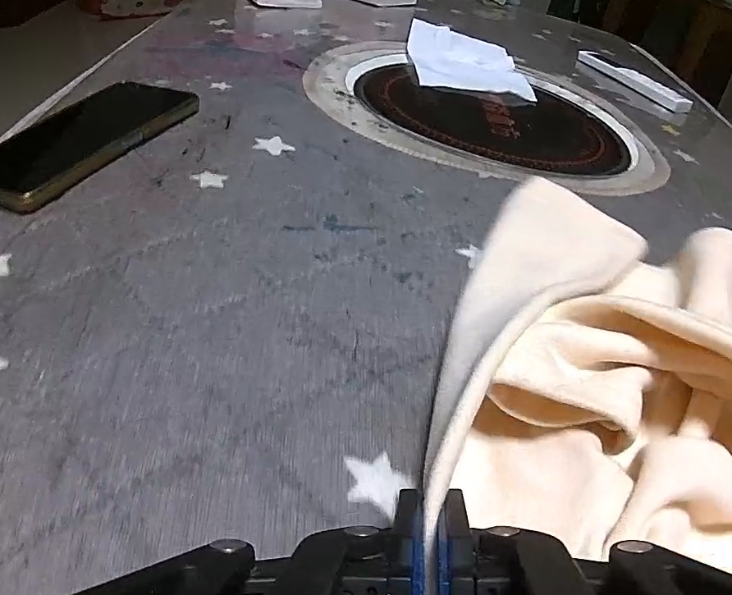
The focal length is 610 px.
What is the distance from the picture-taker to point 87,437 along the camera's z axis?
0.603ft

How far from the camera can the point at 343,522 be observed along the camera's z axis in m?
0.174

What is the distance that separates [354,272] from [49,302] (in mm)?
135

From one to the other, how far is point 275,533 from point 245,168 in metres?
0.227

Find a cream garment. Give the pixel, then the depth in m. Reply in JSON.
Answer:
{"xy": [672, 386], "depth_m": 0.190}

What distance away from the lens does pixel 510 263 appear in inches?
9.63

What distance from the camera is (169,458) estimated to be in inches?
7.22

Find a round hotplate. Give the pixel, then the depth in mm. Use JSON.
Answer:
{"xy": [492, 125], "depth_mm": 464}

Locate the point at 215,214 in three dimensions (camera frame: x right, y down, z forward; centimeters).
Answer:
(-7.6, -4.2, 29.8)

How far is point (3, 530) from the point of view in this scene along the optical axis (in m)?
0.152

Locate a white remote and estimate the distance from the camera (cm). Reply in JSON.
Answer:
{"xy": [632, 82], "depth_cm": 65.3}

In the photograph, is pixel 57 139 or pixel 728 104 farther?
pixel 728 104

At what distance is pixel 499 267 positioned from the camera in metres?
0.242

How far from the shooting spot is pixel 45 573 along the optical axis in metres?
0.144

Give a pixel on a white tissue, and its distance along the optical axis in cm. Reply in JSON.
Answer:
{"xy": [468, 57], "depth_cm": 58.5}

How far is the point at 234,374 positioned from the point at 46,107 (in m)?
0.308

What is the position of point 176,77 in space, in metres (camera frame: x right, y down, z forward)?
(-0.154, -0.177, 0.452)

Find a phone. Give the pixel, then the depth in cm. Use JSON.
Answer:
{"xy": [76, 144], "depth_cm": 32.2}

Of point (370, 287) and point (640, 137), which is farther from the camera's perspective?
point (640, 137)

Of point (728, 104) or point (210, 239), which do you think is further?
point (728, 104)

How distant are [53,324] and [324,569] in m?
0.180

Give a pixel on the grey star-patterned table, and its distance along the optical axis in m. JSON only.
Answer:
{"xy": [179, 338], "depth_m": 0.226}

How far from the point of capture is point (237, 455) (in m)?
0.188
